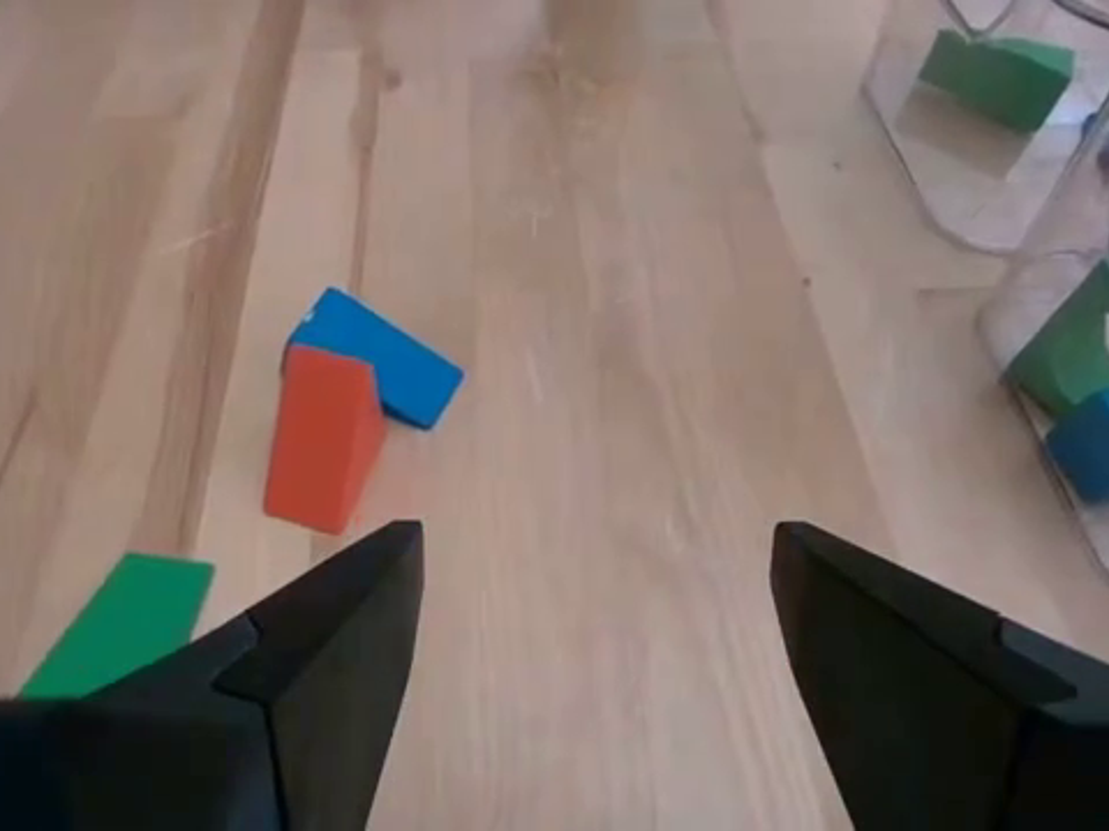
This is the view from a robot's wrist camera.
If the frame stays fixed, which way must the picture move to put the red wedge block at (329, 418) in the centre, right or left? right
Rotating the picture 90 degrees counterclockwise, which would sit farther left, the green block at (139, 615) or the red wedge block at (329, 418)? the red wedge block
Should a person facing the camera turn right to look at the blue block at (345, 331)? yes
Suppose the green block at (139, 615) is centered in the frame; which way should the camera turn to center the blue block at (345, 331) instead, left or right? right
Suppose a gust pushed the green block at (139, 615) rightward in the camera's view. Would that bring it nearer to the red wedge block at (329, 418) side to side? yes
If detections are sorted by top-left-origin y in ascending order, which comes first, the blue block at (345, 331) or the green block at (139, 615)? the blue block
